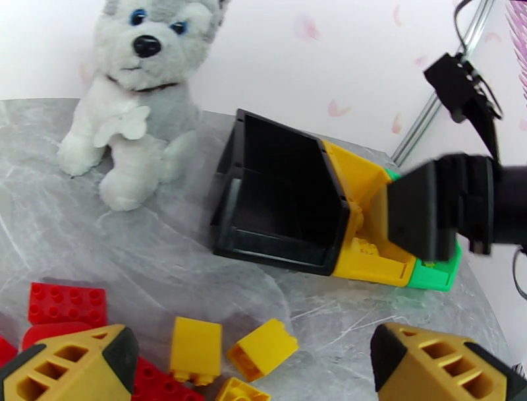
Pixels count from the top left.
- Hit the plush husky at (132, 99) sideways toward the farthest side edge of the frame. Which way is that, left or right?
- right
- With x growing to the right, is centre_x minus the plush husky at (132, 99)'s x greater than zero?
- yes
